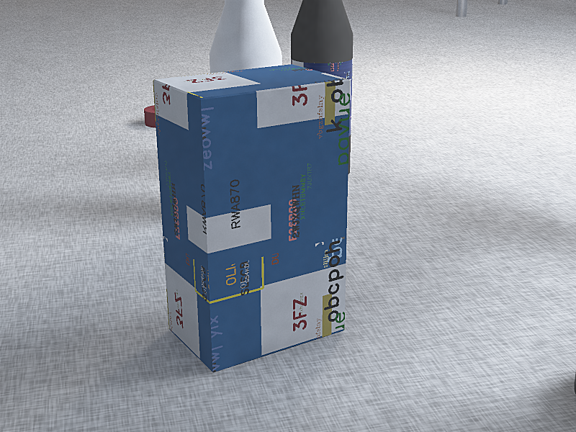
Prompt: Is the separation between the box at (253,209) and the camera under 94 cm?
Response: Yes.

Prompt: please estimate depth for the point at (240,247)
(Unit: centimeters)
Response: 43.2

Prompt: How far is the point at (173,161) from where the picture was taken (centimeters)?
Response: 43.7

Prompt: In three-dimensional space, how far apart are the box at (253,209) and the point at (157,409) (centimeters)?
Response: 11.7

Prompt: How far from the camera would you say the point at (290,137) is (centimeters)?
Response: 42.8

Prompt: What's the camera's distance to the point at (217,106) (centimeters)?
Response: 39.9

